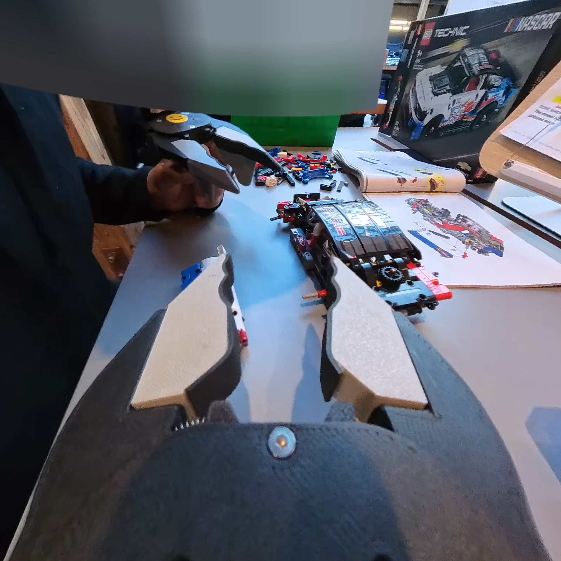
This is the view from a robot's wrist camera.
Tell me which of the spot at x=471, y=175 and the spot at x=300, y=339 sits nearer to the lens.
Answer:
The spot at x=300, y=339.
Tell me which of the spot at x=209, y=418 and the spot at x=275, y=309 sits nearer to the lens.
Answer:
The spot at x=209, y=418.
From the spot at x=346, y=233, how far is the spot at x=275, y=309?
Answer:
Around 101 mm.
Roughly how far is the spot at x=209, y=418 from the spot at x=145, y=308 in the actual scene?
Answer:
Around 214 mm.
